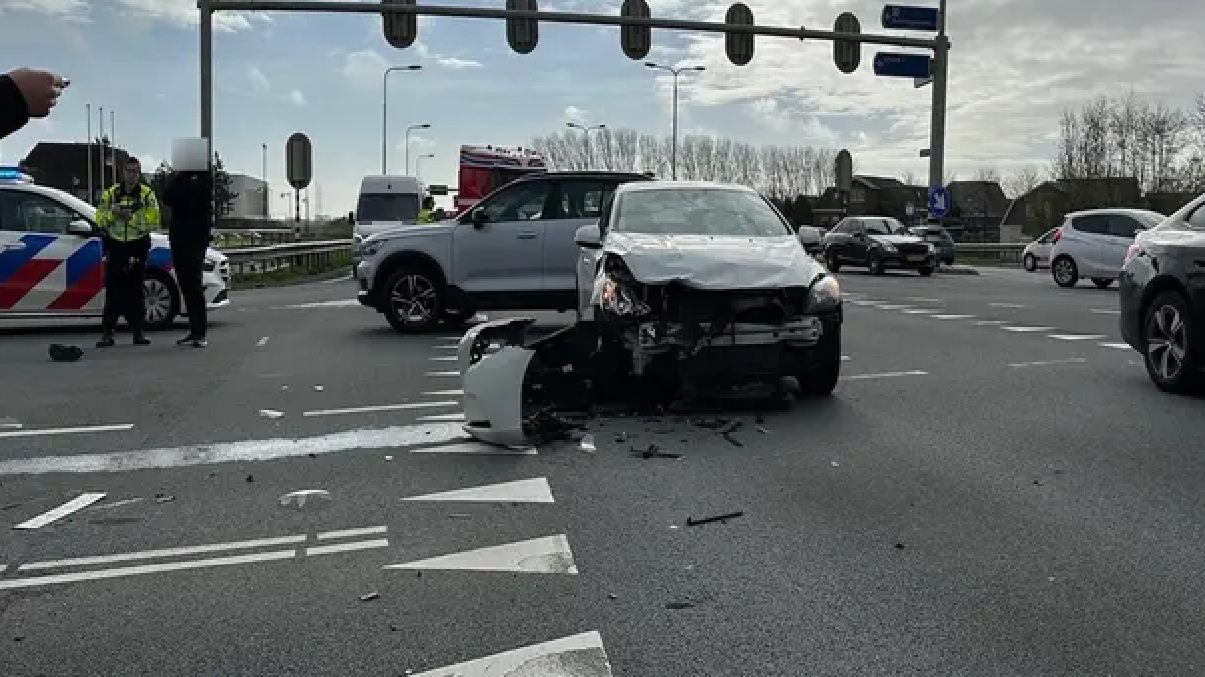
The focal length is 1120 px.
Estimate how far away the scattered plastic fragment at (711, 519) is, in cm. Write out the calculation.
Edge pixels: (685, 522), (743, 515)
Real span ≈ 26.3 cm
Span in the image = √((743 − 685)² + (522 − 515)²) = 58 px
Distance from the camera = focal length × real span ÷ span in the image = 1120 × 26.3 ÷ 58 = 507.9 cm
